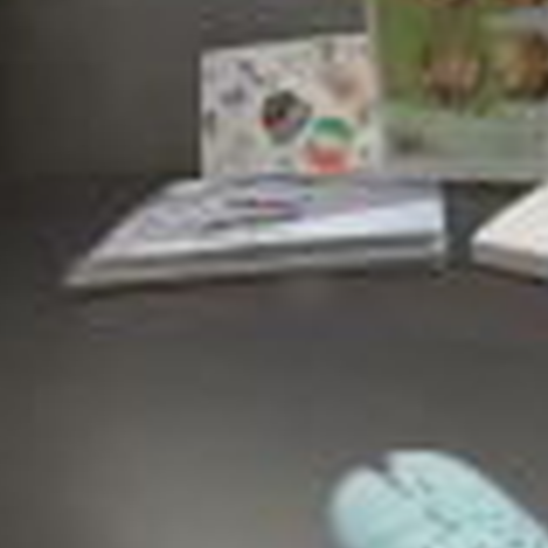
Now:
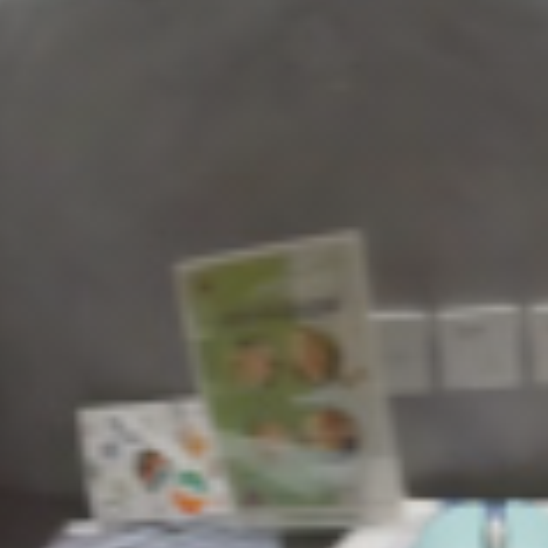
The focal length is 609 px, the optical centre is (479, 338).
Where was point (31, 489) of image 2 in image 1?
[128, 167]
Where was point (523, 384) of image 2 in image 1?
out of view
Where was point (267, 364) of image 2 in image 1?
out of view
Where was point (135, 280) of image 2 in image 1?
out of view
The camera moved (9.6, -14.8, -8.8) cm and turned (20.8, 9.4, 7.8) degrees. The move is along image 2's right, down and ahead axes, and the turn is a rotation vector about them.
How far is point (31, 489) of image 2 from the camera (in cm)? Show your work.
Same point in image 1: (128, 167)
Lens distortion: too large to triangulate
Depth ≈ 74.0 cm
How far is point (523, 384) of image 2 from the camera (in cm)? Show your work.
Same point in image 1: out of view, so can't triangulate
Depth ≈ 70.0 cm
